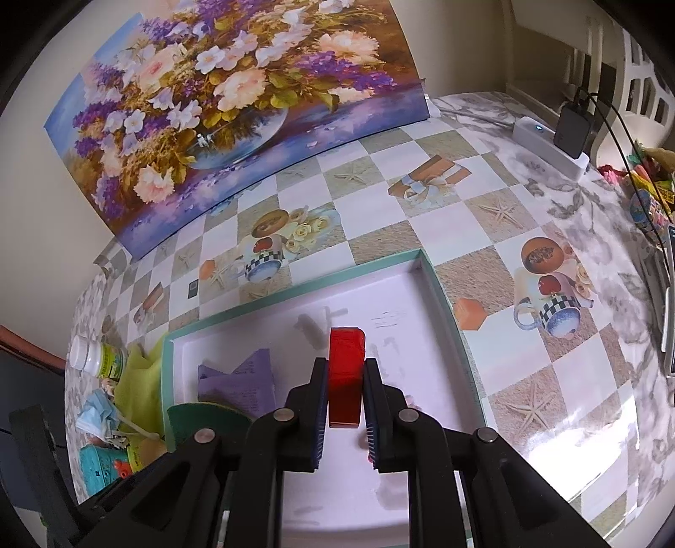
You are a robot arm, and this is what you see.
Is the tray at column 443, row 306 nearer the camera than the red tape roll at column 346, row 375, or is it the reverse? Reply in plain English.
Checking the tray at column 443, row 306 against the red tape roll at column 346, row 375, the one with less depth is the red tape roll.
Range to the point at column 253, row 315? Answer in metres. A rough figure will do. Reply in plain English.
Measured from the camera, the point at column 253, row 315 is 0.24 m away.
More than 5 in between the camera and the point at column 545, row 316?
Yes
